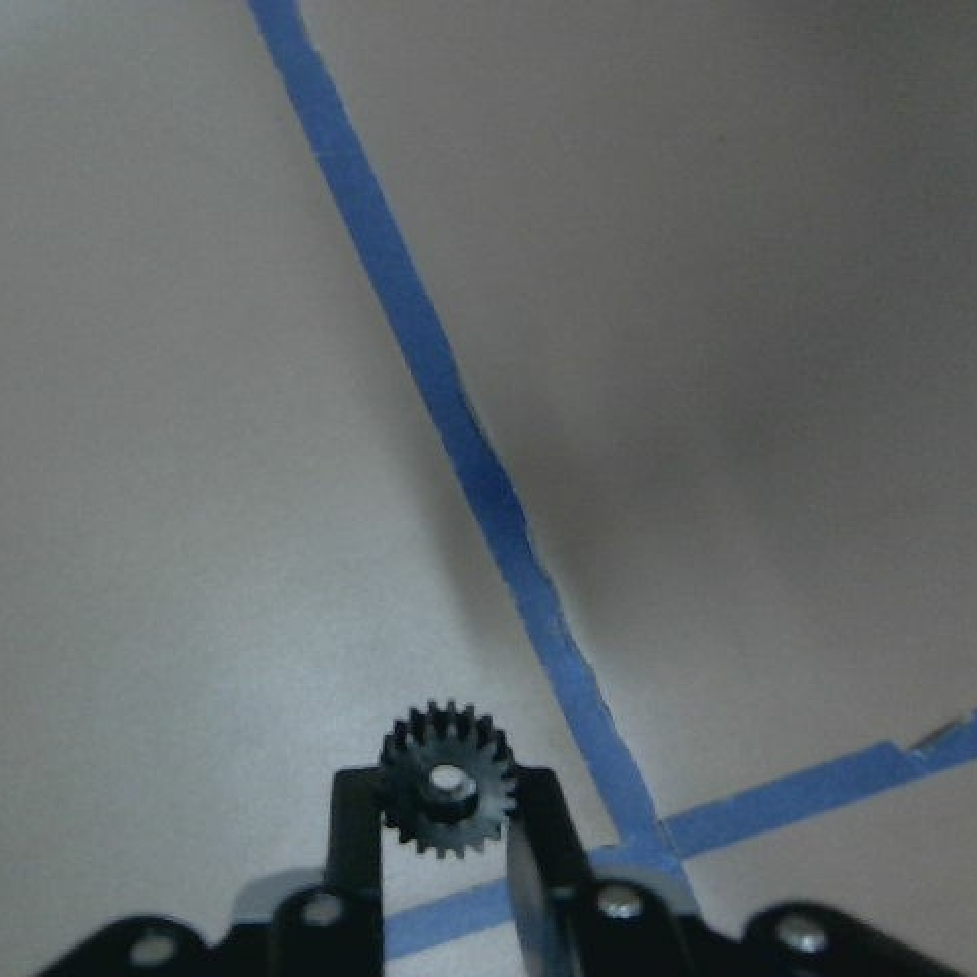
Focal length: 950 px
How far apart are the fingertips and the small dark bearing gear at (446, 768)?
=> Right now, the small dark bearing gear at (446, 768) is 1.0 centimeters from the gripper tips.
